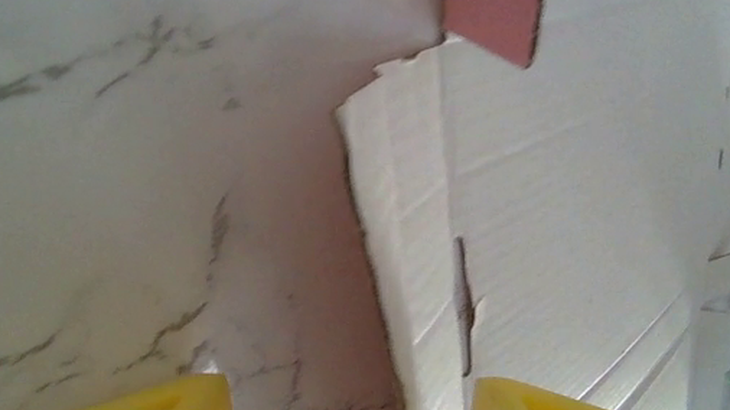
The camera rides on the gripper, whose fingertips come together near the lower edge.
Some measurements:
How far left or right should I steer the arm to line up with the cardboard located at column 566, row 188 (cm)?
It comes to 6.5 cm to the right.
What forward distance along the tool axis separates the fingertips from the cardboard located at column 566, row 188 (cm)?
Still 9.1 cm.
